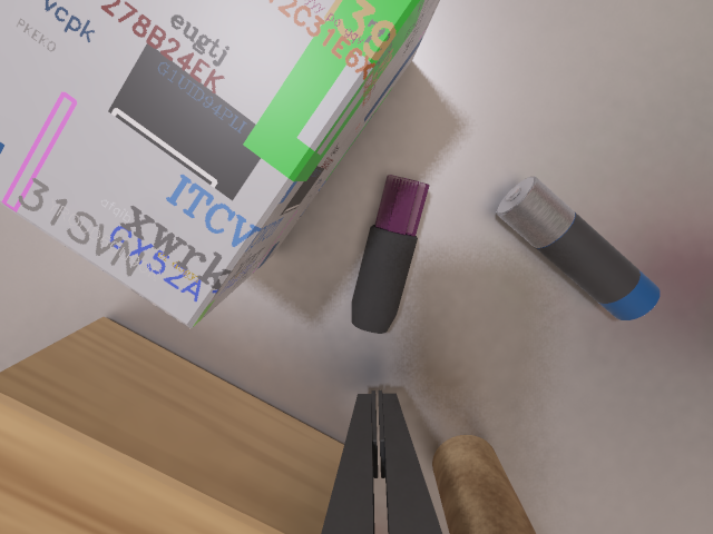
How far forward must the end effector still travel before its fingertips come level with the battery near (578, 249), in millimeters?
12 mm
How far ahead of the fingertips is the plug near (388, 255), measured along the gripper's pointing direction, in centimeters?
1.2 cm
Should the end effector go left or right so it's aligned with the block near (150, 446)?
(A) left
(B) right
A
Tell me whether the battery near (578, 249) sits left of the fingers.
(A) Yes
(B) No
B
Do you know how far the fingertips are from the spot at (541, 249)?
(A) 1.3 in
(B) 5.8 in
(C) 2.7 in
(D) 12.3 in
C
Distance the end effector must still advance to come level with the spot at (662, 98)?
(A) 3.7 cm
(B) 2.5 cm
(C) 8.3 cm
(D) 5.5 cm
A
